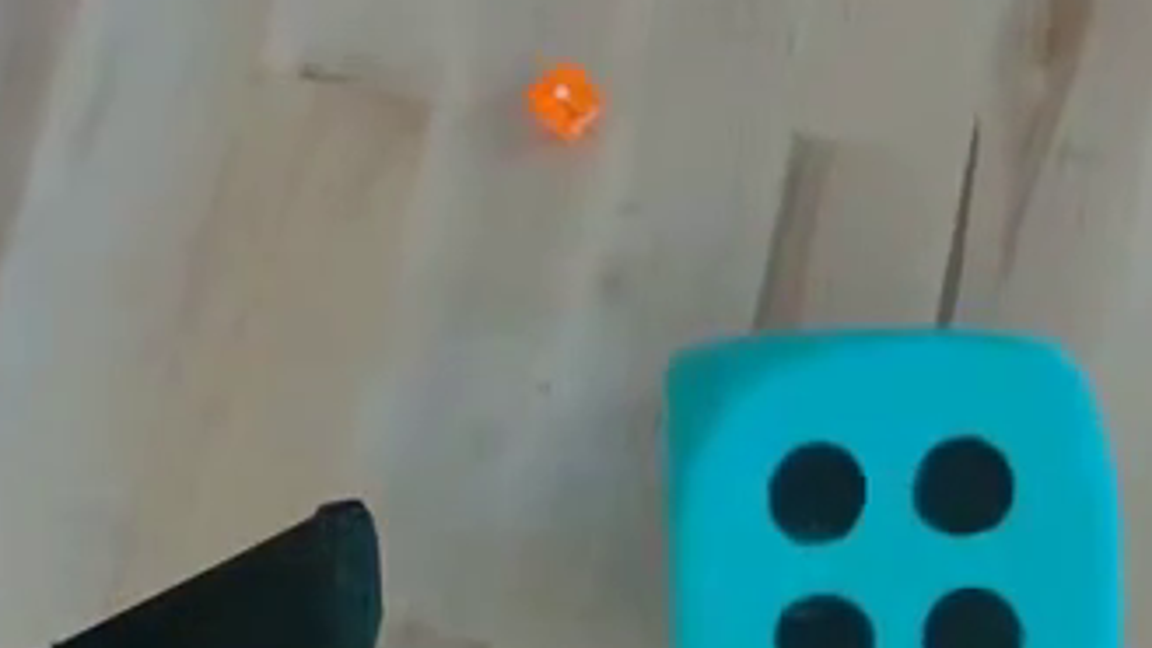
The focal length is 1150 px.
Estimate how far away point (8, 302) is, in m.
0.267
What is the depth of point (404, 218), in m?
0.274
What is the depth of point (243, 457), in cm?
26.7
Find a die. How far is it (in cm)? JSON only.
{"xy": [891, 467], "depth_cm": 19.5}
